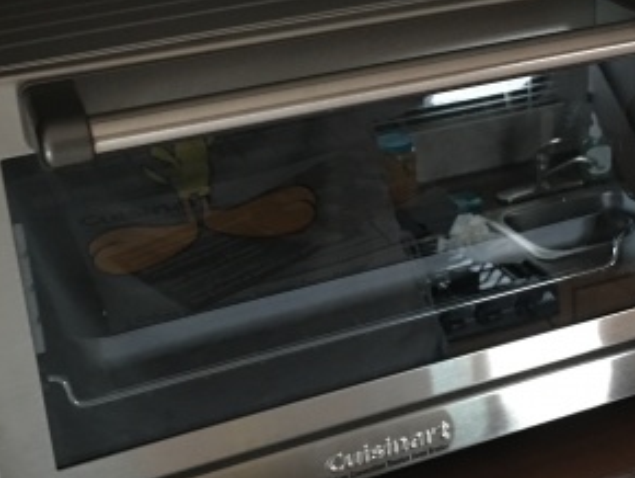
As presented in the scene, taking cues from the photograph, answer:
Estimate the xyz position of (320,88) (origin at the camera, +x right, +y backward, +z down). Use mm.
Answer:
(2, -554, -70)

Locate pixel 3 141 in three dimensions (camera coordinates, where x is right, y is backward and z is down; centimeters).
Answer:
(-14, -53, -4)

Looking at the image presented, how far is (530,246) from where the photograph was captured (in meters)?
0.69

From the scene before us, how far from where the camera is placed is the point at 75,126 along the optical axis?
502 millimetres

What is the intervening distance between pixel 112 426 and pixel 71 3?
0.23 meters

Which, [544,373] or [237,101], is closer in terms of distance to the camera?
[237,101]

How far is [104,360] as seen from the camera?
602 mm

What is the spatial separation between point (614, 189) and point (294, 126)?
21 centimetres

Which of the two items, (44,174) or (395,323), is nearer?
(44,174)

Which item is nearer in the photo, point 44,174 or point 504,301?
point 44,174

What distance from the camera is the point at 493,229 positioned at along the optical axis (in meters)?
0.68

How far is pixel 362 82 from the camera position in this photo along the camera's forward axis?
0.56m

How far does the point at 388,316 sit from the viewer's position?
0.66 meters

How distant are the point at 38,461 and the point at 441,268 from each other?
0.78ft

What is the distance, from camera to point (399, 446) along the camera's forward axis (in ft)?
2.15

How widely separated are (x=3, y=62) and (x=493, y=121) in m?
0.27

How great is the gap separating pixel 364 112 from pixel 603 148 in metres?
0.16

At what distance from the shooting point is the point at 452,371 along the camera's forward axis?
664mm

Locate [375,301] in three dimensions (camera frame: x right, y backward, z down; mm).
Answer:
(32, -656, 34)

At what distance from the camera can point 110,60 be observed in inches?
21.4

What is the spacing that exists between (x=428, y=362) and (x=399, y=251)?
6cm
